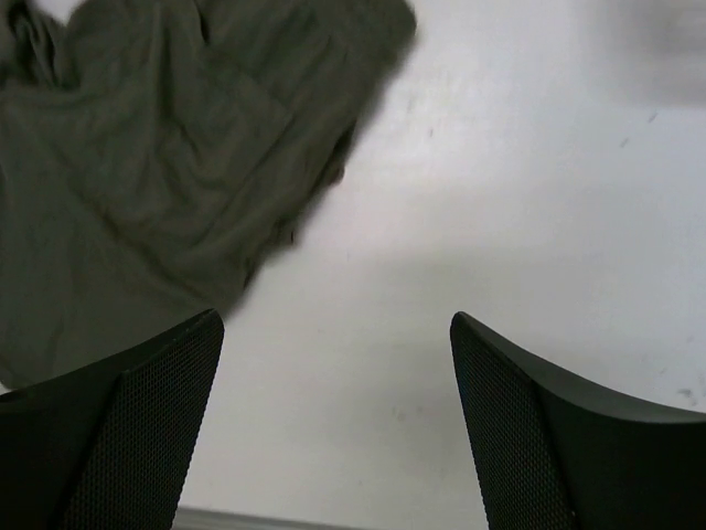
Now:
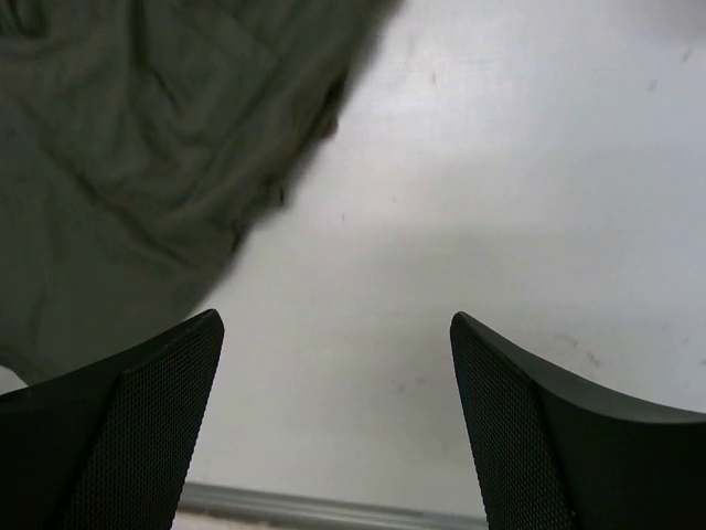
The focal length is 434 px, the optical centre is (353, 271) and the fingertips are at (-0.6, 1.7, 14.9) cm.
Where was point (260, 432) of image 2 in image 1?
[265, 457]
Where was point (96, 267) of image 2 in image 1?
[115, 300]
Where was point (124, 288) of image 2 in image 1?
[140, 320]
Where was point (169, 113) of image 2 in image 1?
[191, 159]
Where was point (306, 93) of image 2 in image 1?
[318, 143]
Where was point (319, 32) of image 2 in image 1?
[329, 91]
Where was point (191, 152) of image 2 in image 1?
[210, 196]
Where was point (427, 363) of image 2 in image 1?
[427, 391]
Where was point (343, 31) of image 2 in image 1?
[352, 90]
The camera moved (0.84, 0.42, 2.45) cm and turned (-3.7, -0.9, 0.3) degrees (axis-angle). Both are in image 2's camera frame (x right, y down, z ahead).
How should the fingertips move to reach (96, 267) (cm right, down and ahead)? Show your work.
Same point in image 1: (115, 300)
Lens distortion: small
Without the rotation = (115, 300) rotated by (3.7, 0.9, -0.3) degrees = (124, 273)
Parallax in x = 124 - 96 = 28 px
Pixels from centre = 124 - 353 = -229 px
Depth = (focal length * move right - pixels from centre * move ahead) / parallax = (434 * 0.84 - (-229) * 2.45) / 28 = (364.56 - (-561.05)) / 28 = 925.61 / 28 = 33.1 cm
Right of the camera: about -19.8 cm
Down from the camera: about -0.3 cm
From the fingertips = (right, down, depth) - fingertips = (-19.8, -0.3, 33.1) - (-0.6, 1.7, 14.9) = (-19.2, -2.0, 18.2) cm
Is that point where the fingertips would close? no
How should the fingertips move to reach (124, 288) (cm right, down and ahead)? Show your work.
Same point in image 1: (140, 320)
Lens distortion: small
Without the rotation = (140, 320) rotated by (3.7, 0.9, -0.3) degrees = (150, 293)
Parallax in x = 150 - 124 = 26 px
Pixels from centre = 150 - 353 = -203 px
Depth = (focal length * move right - pixels from centre * move ahead) / parallax = (434 * 0.84 - (-203) * 2.45) / 26 = (364.56 - (-497.35)) / 26 = 861.91 / 26 = 33.2 cm
Right of the camera: about -17.7 cm
Down from the camera: about 1.3 cm
From the fingertips = (right, down, depth) - fingertips = (-17.7, 1.3, 33.2) - (-0.6, 1.7, 14.9) = (-17.1, -0.4, 18.3) cm
Is that point where the fingertips would close? no
